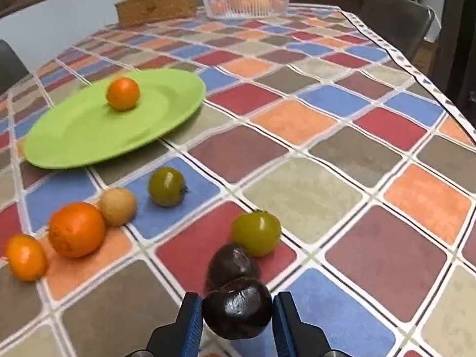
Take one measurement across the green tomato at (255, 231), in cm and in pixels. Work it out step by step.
Actual size ~ 2.9 cm
Edges: (234, 219), (277, 244)
Size in pixels = sqrt((277 - 234)**2 + (244 - 219)**2) = 50 px
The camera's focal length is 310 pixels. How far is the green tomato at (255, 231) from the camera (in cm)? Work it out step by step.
Depth = focal length * actual size / size in pixels = 310 * 2.9 / 50 = 18.0 cm
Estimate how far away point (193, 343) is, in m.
0.092
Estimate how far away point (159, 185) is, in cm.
20.6
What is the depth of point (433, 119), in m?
0.291
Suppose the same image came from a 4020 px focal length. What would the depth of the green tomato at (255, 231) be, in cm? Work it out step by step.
Depth = focal length * actual size / size in pixels = 4020 * 2.9 / 50 = 233.2 cm
